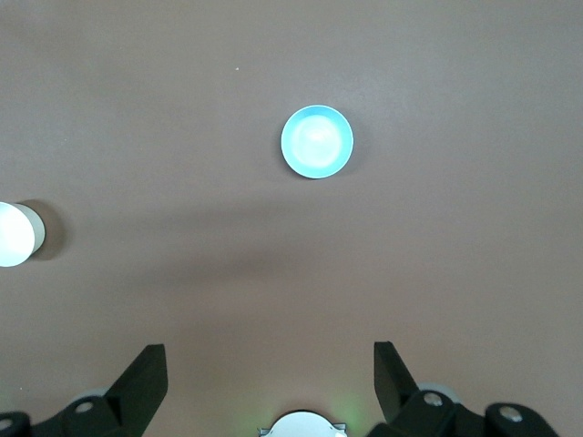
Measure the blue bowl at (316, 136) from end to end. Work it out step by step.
Physical span ≈ 12.3 cm
Edge pixels: (317, 105), (317, 177)
Span in the image = 177 - 105 = 72 px
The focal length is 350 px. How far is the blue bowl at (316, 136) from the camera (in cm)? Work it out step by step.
Distance from the camera = focal length × physical span / span in the image = 350 × 12.3 / 72 = 59.8 cm
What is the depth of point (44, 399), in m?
0.745
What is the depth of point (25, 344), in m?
0.721
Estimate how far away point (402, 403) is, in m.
0.112
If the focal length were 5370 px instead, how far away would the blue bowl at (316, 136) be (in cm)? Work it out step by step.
Distance from the camera = focal length × physical span / span in the image = 5370 × 12.3 / 72 = 917.4 cm
